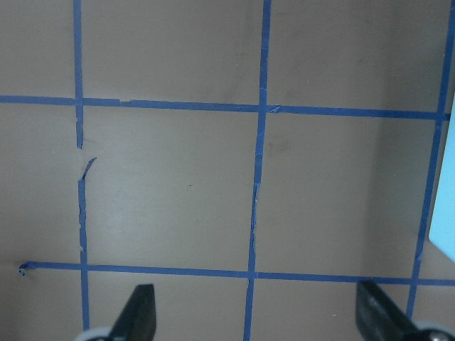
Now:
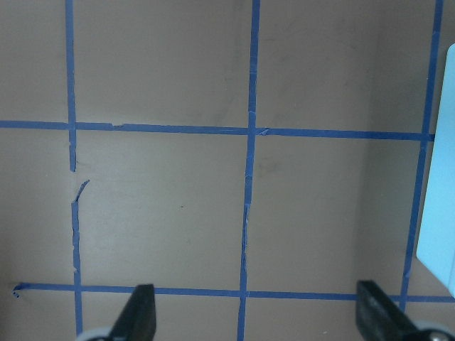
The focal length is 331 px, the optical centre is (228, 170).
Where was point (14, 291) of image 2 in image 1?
[20, 269]
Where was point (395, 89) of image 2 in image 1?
[411, 66]
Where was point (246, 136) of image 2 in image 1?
[257, 114]
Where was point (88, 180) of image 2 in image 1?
[95, 158]
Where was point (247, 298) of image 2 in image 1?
[256, 279]
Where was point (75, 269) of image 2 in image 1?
[81, 248]
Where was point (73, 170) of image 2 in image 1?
[80, 147]
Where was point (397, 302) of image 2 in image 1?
[408, 287]
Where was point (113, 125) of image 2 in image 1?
[121, 101]
